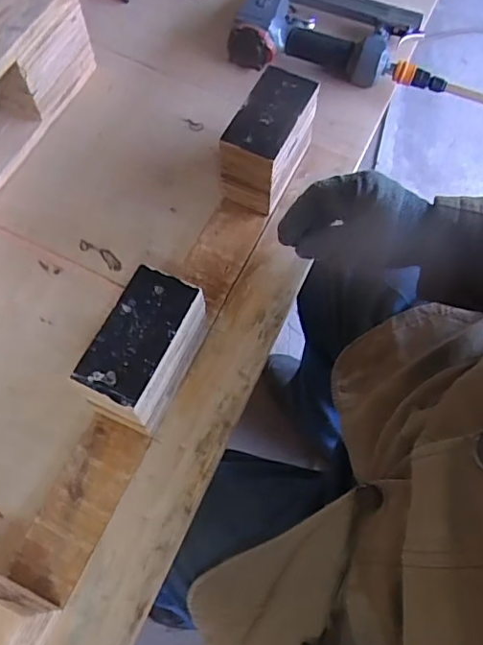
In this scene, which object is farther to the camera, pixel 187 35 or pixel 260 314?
pixel 187 35

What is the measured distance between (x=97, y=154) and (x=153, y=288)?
0.25m

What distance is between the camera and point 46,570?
1.484 ft

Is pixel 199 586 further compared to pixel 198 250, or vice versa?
pixel 198 250

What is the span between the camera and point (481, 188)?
125.6cm

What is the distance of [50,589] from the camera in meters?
0.45

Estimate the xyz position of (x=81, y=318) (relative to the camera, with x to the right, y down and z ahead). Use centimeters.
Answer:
(-16.4, -0.5, 56.5)

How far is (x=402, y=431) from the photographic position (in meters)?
0.44

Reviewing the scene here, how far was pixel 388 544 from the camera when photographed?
396mm

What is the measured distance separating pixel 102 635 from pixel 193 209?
424 millimetres

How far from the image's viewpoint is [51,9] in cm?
57.8

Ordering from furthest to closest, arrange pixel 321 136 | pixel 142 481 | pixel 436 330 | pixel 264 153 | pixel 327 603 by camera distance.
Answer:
pixel 321 136
pixel 436 330
pixel 264 153
pixel 142 481
pixel 327 603

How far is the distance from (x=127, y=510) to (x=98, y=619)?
0.08 m

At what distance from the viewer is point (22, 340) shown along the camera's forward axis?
0.56 meters

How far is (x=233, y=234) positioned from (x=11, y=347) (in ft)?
0.84

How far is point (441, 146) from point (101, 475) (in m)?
1.19

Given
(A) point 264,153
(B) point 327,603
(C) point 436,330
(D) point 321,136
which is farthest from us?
(D) point 321,136

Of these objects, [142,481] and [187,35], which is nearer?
[142,481]

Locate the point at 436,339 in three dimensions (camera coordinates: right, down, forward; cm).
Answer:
(20.6, 1.8, 57.3)

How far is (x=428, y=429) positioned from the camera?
31.0cm

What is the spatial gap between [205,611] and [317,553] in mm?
138

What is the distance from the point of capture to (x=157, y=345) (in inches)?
17.50

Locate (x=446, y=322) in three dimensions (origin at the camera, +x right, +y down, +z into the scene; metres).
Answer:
(0.224, -0.001, 0.592)
